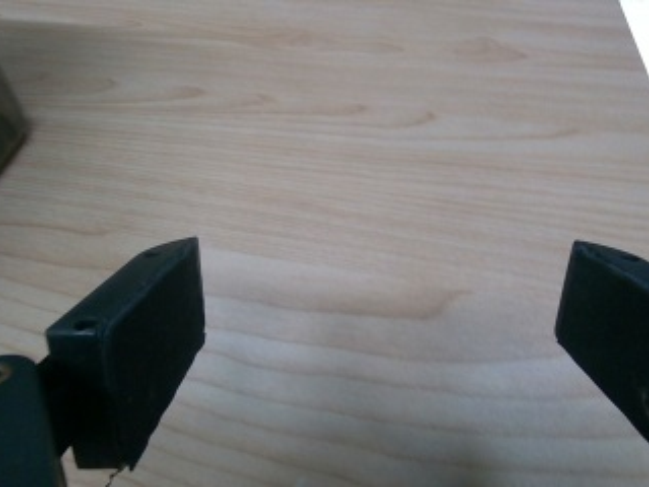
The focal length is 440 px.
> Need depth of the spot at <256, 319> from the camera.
approximately 14.6 cm
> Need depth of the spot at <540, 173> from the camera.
approximately 18.1 cm
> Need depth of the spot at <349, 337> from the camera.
approximately 14.1 cm
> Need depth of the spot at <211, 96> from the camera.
approximately 22.4 cm
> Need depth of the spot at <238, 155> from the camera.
approximately 19.6 cm
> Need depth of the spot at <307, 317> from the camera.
approximately 14.6 cm
